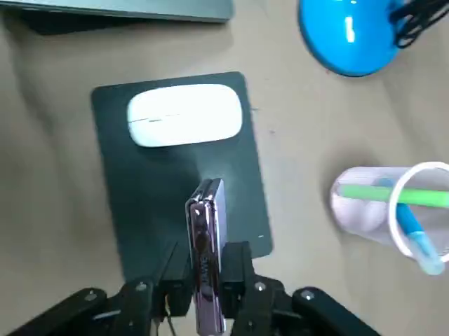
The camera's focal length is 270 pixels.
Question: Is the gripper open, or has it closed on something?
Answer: It looks closed around a shiny metallic object.

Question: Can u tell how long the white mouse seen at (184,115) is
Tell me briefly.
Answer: The estimated length of the white mouse seen at (184,115) is 11.3 centimeters.

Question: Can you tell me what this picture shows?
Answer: A robot gripper is over a light-coloured table with a white computer mouse on a dark mat, a shiny metallic object between its jaws, a cup holding a green item and a blue item, and a round blue object with a black cable near the top.

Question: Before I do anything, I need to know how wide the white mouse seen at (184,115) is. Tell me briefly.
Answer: The white mouse seen at (184,115) measures 5.7 centimeters across.

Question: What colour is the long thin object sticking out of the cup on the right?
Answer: Bright green

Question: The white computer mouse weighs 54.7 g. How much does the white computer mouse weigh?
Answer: 54.7 g

